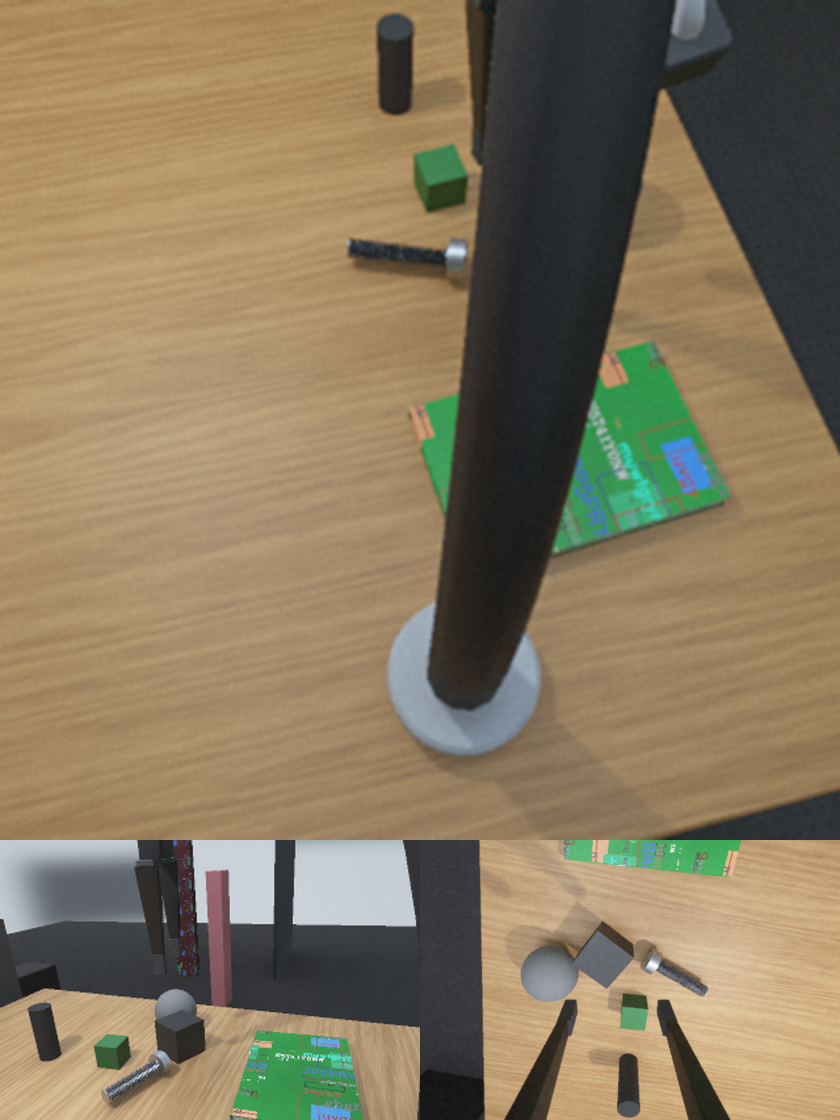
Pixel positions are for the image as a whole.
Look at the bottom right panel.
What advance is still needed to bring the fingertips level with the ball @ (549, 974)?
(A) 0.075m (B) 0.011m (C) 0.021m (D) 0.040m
A

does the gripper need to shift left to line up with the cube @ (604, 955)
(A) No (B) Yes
B

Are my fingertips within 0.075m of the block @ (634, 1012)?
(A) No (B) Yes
A

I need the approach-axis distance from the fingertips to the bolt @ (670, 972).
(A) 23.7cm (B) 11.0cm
B

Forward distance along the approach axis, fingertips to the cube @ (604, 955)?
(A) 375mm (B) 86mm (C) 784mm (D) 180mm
B

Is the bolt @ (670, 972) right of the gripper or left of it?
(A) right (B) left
A

